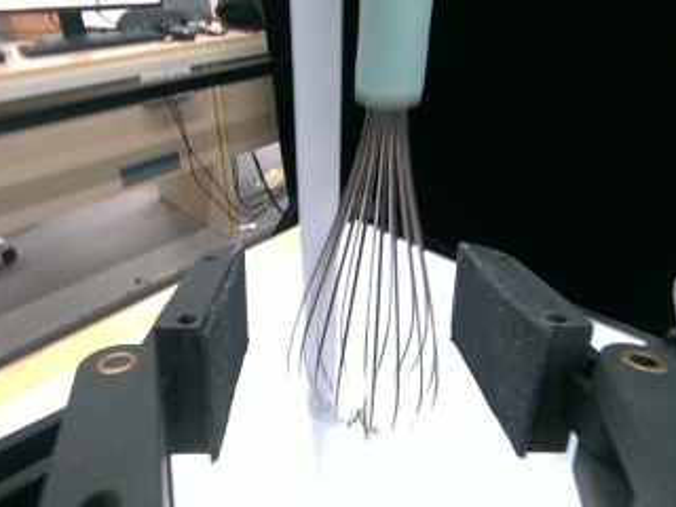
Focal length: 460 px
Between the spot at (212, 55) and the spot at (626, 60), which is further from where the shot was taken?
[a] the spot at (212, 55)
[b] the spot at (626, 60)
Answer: [a] the spot at (212, 55)
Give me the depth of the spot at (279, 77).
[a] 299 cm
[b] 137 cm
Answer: [b] 137 cm
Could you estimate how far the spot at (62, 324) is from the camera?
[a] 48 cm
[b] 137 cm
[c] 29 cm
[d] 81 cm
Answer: [b] 137 cm
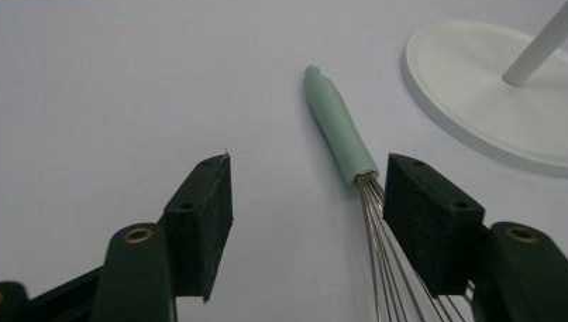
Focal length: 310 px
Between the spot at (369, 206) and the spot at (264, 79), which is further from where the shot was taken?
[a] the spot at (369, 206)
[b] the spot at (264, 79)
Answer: [b] the spot at (264, 79)
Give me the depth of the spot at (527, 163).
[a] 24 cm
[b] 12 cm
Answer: [a] 24 cm
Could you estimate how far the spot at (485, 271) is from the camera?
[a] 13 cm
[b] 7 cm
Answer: [b] 7 cm
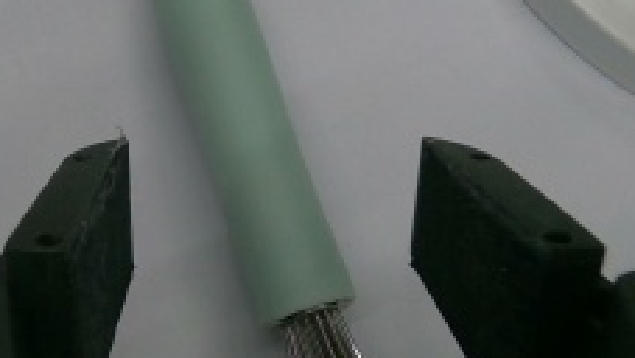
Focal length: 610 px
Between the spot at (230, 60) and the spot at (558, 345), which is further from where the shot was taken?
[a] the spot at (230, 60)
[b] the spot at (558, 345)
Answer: [a] the spot at (230, 60)
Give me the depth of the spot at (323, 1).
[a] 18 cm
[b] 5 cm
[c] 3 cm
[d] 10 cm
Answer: [a] 18 cm
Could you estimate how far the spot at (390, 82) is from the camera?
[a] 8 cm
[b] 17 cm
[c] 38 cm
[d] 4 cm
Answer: [b] 17 cm
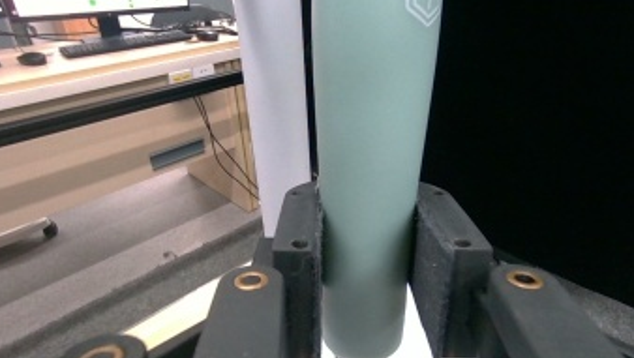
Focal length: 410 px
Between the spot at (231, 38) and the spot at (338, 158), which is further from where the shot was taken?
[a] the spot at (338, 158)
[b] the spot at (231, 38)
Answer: [b] the spot at (231, 38)
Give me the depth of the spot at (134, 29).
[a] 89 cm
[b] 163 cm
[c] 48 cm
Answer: [b] 163 cm
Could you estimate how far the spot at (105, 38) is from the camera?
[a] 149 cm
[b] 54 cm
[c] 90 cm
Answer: [a] 149 cm
